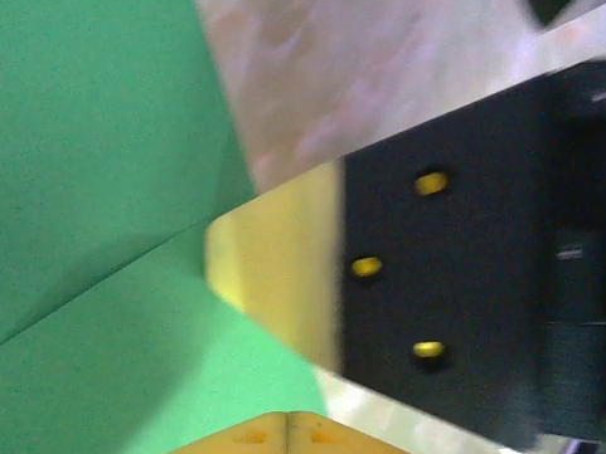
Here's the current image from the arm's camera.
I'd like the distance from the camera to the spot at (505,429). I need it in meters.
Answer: 0.078 m
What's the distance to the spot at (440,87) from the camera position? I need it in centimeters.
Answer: 17.5 cm
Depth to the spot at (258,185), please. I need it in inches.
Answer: 4.7 in
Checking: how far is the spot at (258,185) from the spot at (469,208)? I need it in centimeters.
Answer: 5.7 cm
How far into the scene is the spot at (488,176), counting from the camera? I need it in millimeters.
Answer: 77 mm
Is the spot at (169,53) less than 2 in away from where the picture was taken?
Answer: no
